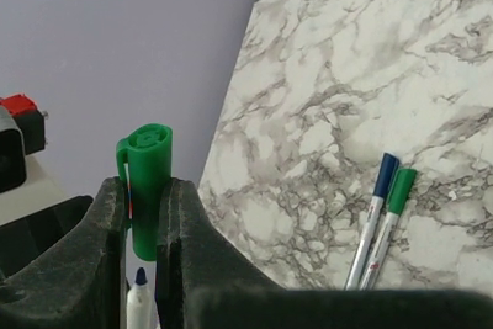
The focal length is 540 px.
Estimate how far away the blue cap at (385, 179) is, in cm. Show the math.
Actual size ≈ 3.8 cm
Endpoints: (381, 197), (392, 156)
Size in pixels = √((392 - 381)² + (197 - 156)²) = 42 px
Distance = focal length · actual size / size in pixels = 540 · 3.8 / 42 = 48.9 cm
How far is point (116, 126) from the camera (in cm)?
83.5
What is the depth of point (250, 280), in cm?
8.0
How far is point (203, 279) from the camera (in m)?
0.079
